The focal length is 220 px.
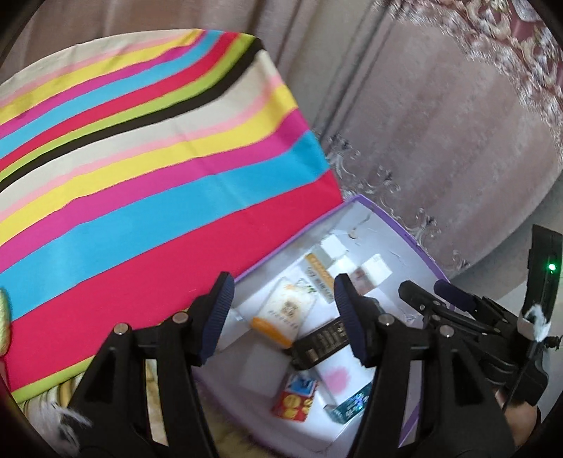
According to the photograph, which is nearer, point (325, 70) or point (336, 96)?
point (325, 70)

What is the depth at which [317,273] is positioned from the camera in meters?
0.308

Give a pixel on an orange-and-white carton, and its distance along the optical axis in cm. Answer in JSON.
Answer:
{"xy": [282, 314], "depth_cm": 22.8}

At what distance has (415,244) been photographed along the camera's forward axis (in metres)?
0.294

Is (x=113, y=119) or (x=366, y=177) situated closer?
(x=113, y=119)

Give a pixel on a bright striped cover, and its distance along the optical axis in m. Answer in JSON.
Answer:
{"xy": [147, 169], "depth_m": 0.226}

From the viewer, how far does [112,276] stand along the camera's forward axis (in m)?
0.139

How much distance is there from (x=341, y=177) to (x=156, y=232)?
95.2cm

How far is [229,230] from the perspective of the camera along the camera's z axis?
21.2cm

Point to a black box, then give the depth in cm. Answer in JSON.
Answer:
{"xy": [322, 340], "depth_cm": 23.1}

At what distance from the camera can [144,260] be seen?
0.160 meters

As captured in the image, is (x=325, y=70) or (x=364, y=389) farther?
(x=325, y=70)

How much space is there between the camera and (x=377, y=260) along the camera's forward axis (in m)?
0.297

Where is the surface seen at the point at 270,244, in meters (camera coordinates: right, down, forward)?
(-0.014, 0.024, 0.218)

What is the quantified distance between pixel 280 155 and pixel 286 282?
188mm

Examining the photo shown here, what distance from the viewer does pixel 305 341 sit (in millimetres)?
228

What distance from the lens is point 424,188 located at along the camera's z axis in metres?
0.761

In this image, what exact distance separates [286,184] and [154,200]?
0.549 ft

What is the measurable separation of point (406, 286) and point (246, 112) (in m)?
0.345

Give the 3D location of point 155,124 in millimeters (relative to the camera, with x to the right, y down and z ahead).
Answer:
(-217, -162, 291)
